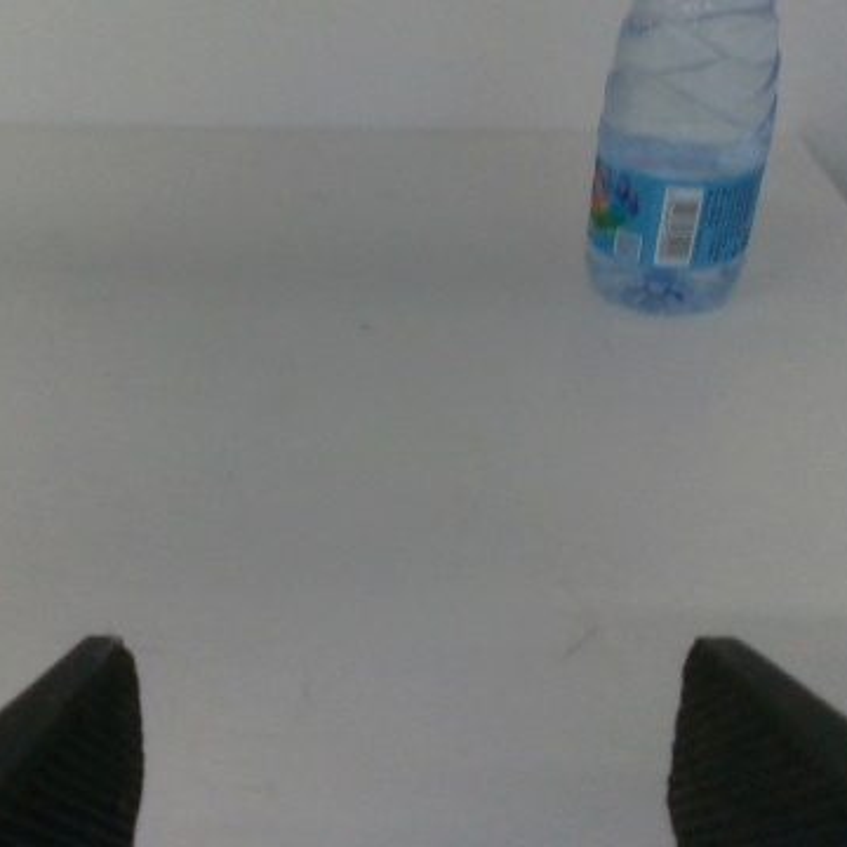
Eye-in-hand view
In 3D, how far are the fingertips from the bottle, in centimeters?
33.2 cm
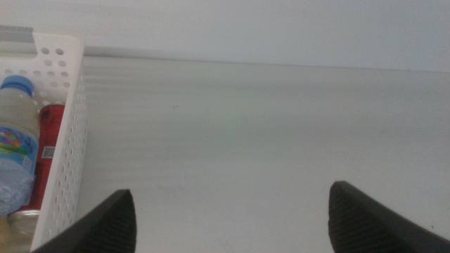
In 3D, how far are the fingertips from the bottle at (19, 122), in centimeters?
30.4 cm
